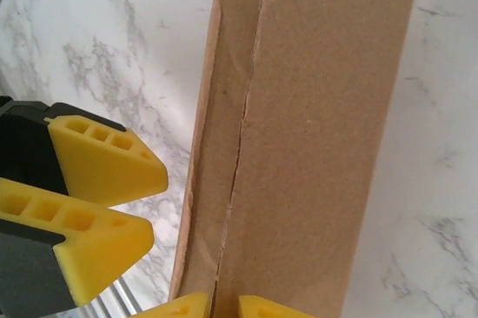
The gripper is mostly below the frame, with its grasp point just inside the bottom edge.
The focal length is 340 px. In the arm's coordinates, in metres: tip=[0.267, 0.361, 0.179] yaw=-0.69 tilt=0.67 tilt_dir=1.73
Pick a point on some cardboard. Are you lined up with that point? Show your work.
Cardboard: pixel (306, 40)
Where the gripper would land, going straight down: (250, 293)
Offset right in the image: about 0.015 m
Offset up in the image: about 0.077 m
Image right, in the arm's axes = (cos(yaw), sin(yaw)) = (cos(-0.69), sin(-0.69)) = (0.771, -0.637)
Image up, in the arm's axes = (-sin(yaw), cos(yaw)) = (0.637, 0.771)
Move = offset right * image right + offset up * image up = 0.015 * (0.771, -0.637) + 0.077 * (0.637, 0.771) = (0.061, 0.050) m
Goal = tip + move = (0.267, 0.361) + (0.061, 0.050) = (0.328, 0.411) m
Distance to move = sqrt(0.061^2 + 0.050^2) = 0.079 m
Lined up (within 0.02 m)? 0.079 >= 0.02, so no
